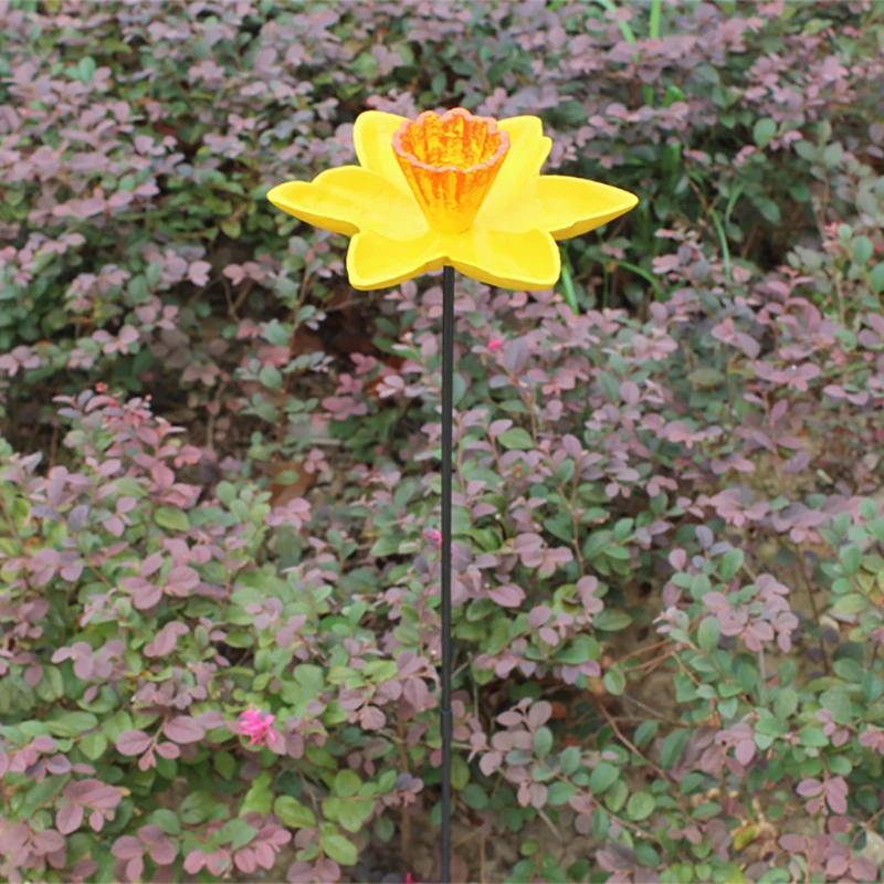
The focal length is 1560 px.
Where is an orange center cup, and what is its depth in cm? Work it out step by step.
Location: (450, 165)
Opposite edges: (449, 232), (451, 111)
Size in the image = sqrt((451 - 449)^2 + (232 - 111)^2) = 121 px
Physical size: about 6.5 cm
Distance from the camera = focal length * physical size / size in the image = 1560 * 6.5 / 121 = 83.8 cm
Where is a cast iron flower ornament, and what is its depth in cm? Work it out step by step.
Location: (450, 200)
Opposite edges: (267, 193), (632, 207)
Size in the image = sqrt((632 - 267)^2 + (207 - 193)^2) = 365 px
Physical size: about 19.9 cm
Distance from the camera = focal length * physical size / size in the image = 1560 * 19.9 / 365 = 85.1 cm
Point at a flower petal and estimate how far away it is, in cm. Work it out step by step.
Location: (560, 207)
Opposite edges: (476, 219), (638, 198)
Size in the image = sqrt((638 - 476)^2 + (219 - 198)^2) = 163 px
Physical size: about 9.1 cm
Distance from the camera = focal length * physical size / size in the image = 1560 * 9.1 / 163 = 87.1 cm
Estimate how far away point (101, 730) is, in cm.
104.1
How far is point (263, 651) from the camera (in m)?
1.08
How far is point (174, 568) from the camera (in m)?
1.09
